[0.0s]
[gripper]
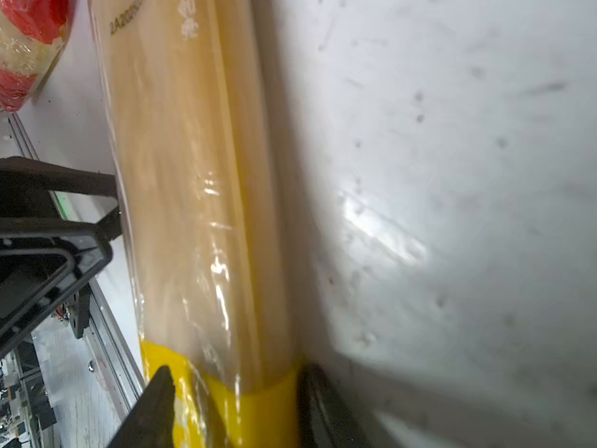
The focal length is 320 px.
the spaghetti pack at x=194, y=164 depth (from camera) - 7.8 cm
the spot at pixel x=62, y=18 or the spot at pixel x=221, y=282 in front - The spot at pixel x=221, y=282
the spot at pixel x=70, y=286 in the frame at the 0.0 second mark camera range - 11.4 cm
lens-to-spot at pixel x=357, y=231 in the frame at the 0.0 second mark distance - 8.1 cm
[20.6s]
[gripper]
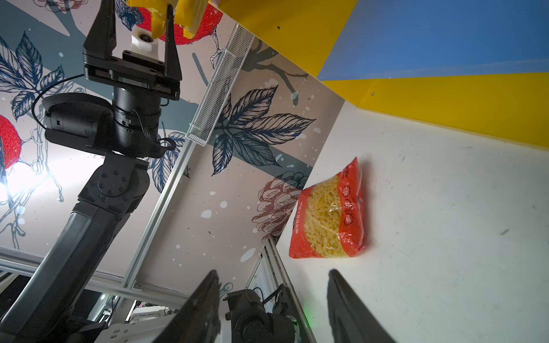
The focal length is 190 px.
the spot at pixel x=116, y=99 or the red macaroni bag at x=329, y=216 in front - The spot at pixel x=116, y=99
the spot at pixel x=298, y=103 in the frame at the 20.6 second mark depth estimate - 63.2 cm
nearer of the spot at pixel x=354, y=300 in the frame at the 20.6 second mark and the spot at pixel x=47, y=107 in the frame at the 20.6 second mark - The spot at pixel x=354, y=300 in the frame at the 20.6 second mark
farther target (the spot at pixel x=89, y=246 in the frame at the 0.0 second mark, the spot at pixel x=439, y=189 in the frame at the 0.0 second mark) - The spot at pixel x=89, y=246 in the frame at the 0.0 second mark
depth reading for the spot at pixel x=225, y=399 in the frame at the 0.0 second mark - 8.4 cm
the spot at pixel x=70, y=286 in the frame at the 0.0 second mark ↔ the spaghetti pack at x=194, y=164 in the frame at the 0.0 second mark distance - 8.1 cm
